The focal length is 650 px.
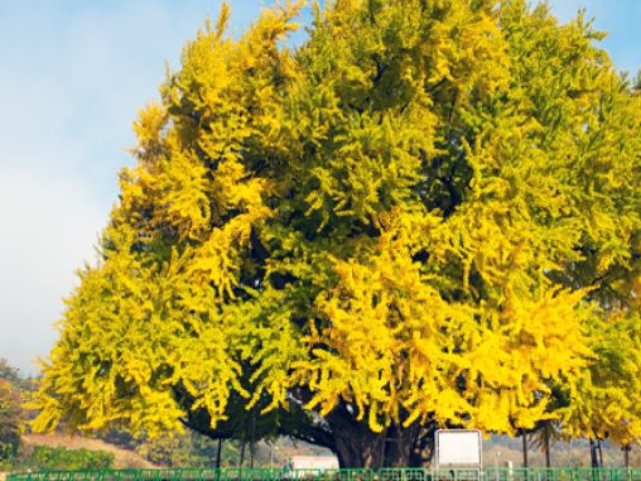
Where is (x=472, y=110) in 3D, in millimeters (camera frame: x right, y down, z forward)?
(5471, -4694, 22938)

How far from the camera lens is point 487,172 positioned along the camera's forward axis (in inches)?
826

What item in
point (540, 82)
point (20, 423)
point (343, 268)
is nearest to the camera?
point (343, 268)

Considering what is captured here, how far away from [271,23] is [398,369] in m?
13.9

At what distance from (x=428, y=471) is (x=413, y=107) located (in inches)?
455

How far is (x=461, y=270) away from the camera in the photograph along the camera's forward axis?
2132 cm

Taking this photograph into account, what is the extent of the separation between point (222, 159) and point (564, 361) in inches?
516

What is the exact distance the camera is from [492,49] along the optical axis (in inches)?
862

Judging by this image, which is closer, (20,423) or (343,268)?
(343,268)

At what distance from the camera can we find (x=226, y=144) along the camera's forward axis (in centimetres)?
2277

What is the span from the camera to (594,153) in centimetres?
2341

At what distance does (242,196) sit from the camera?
21.9m

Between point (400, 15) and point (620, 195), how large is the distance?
11.6m

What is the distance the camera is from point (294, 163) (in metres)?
22.4

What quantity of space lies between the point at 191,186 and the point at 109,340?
5323mm

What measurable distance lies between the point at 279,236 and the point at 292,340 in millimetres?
3438

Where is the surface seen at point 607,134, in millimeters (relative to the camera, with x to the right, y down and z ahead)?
(10899, -4028, 23677)

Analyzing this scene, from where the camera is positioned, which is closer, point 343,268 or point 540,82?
point 343,268

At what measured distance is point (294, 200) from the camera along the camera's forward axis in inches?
932

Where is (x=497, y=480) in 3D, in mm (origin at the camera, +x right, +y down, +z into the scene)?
(5655, 7644, 20671)

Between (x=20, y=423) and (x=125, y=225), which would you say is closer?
(x=125, y=225)

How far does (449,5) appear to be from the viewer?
2035cm

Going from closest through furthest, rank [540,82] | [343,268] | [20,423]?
[343,268], [540,82], [20,423]
